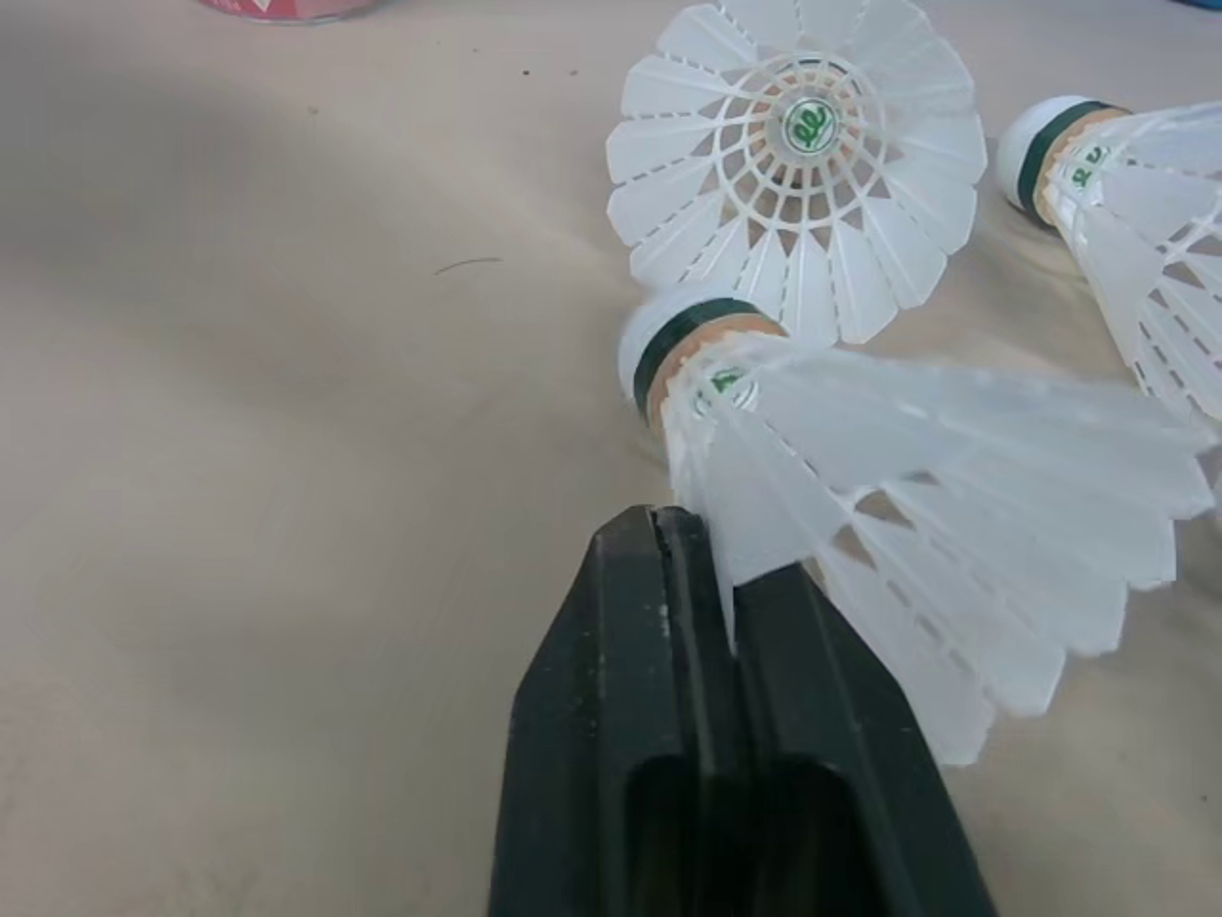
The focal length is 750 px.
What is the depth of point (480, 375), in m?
0.12
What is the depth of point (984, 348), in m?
0.15
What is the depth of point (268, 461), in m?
0.11
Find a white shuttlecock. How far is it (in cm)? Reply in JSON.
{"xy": [940, 539], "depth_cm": 9.9}
